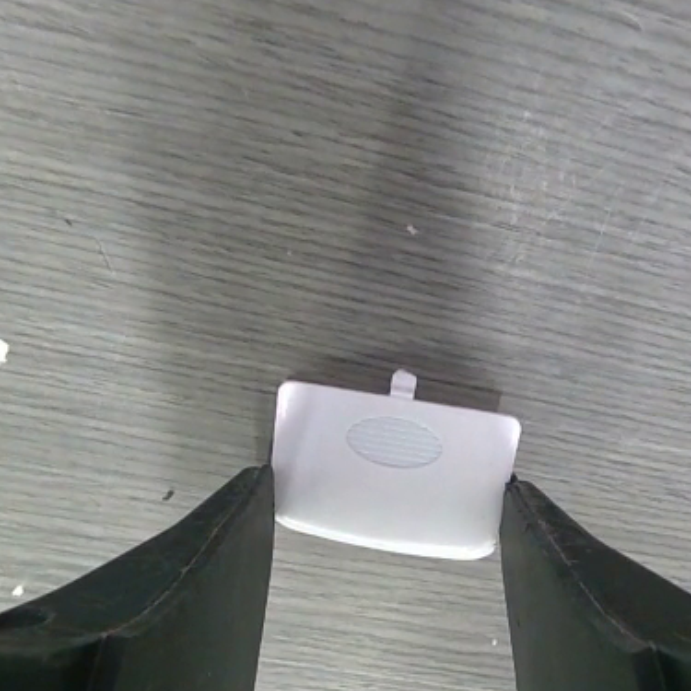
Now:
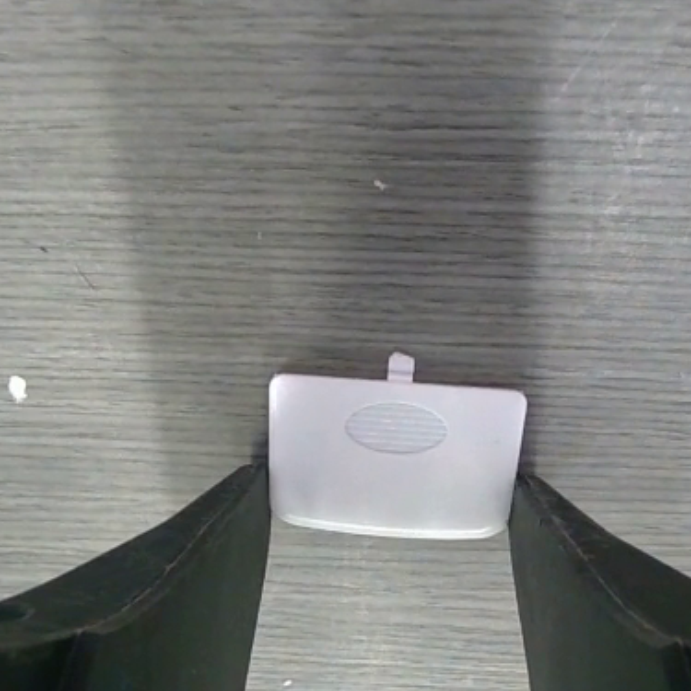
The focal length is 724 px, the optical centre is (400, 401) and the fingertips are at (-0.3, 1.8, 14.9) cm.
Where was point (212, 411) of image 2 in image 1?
[197, 406]
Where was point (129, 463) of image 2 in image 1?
[97, 443]
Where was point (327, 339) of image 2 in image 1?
[325, 357]
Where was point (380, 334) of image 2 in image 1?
[375, 360]
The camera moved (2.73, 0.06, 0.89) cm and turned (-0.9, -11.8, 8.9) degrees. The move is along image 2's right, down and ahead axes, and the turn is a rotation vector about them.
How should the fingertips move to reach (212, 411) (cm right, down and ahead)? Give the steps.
Match in image 1: (197, 406)
Lens distortion: small
Without the rotation = (197, 406) rotated by (0.9, 11.8, -8.9) degrees = (353, 414)
Disparity in x = 353 - 212 = 141 px
Pixels from centre = 353 - 400 = -47 px
Depth = (focal length * move right - pixels from centre * move ahead) / disparity = (724 * 2.73 - (-47) * 0.89) / 141 = (1976.52 - (-41.83)) / 141 = 2018.35 / 141 = 14.3 cm
Right of the camera = (x - centre x) * depth / focal length = (212 - 400) * 14.3 / 724 = -3.7 cm
Down from the camera = (y - centre y) * depth / focal length = (411 - 401) * 14.3 / 724 = 0.2 cm
Offset = (right, down, depth) - fingertips = (-3.7, 0.2, 14.3) - (-0.3, 1.8, 14.9) = (-3.4, -1.6, -0.6) cm
Between the fingers? maybe
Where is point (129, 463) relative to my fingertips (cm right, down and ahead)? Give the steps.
Match in image 1: (97, 443)
Lens distortion: small
Without the rotation = (97, 443) rotated by (0.9, 11.8, -8.9) degrees = (269, 462)
Disparity in x = 269 - 129 = 140 px
Pixels from centre = 269 - 400 = -131 px
Depth = (focal length * move right - pixels from centre * move ahead) / disparity = (724 * 2.73 - (-131) * 0.89) / 140 = (1976.52 - (-116.59)) / 140 = 2093.11 / 140 = 15.0 cm
Right of the camera = (x - centre x) * depth / focal length = (129 - 400) * 15.0 / 724 = -5.6 cm
Down from the camera = (y - centre y) * depth / focal length = (463 - 401) * 15.0 / 724 = 1.3 cm
Offset = (right, down, depth) - fingertips = (-5.6, 1.3, 15.0) - (-0.3, 1.8, 14.9) = (-5.3, -0.5, 0.1) cm
Between the fingers? no
